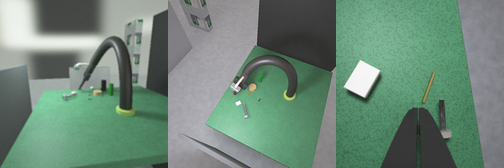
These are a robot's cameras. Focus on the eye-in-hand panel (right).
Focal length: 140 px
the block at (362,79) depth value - 0.158 metres.
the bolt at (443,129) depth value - 0.174 metres.
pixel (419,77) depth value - 0.188 metres.
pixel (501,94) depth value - 1.039 metres.
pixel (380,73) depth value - 0.177 metres.
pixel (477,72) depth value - 1.015 metres.
